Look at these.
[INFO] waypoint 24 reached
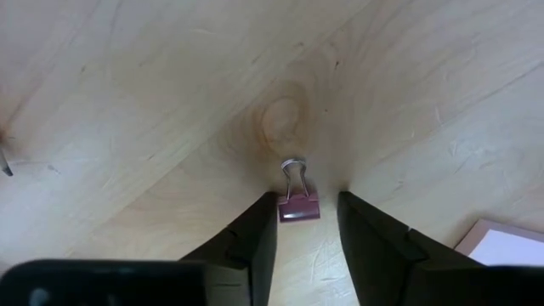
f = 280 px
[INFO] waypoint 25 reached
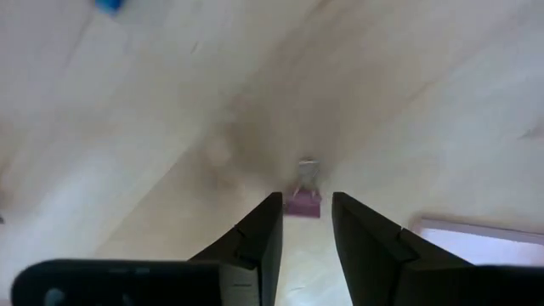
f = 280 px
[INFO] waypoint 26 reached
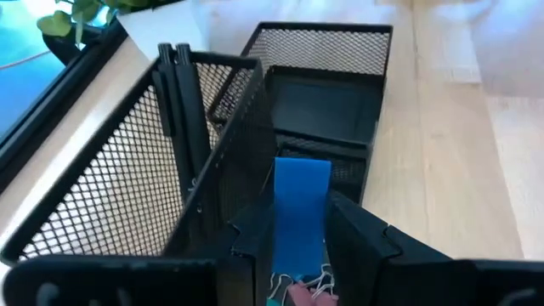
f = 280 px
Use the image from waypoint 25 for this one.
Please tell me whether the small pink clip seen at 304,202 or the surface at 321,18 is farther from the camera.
The small pink clip seen at 304,202

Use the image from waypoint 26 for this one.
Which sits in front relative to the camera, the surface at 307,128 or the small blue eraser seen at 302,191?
The small blue eraser seen at 302,191

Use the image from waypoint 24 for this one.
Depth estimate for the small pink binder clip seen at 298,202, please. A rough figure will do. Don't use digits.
Nine centimetres

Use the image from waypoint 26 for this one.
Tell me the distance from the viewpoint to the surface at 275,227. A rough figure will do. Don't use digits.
Nine centimetres

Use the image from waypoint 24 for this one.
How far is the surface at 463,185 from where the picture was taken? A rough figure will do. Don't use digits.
Nine centimetres

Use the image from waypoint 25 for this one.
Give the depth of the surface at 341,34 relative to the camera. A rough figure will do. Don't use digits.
Nine centimetres

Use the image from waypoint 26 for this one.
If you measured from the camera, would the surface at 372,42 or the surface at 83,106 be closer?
The surface at 372,42

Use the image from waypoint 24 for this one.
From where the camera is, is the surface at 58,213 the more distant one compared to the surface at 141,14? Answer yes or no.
Yes

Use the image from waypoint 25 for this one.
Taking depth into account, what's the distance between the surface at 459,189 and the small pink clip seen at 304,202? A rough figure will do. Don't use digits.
Seven centimetres

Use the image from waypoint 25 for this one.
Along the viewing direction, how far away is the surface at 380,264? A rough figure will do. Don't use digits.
Six centimetres

